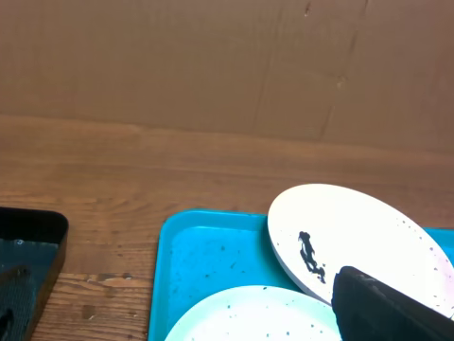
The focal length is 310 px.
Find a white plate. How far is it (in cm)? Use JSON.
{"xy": [331, 224], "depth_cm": 36.7}
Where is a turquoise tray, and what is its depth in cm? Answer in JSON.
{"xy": [216, 257], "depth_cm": 32.3}
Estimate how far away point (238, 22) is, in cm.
52.5
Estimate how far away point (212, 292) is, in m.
0.29
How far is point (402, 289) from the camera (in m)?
0.30
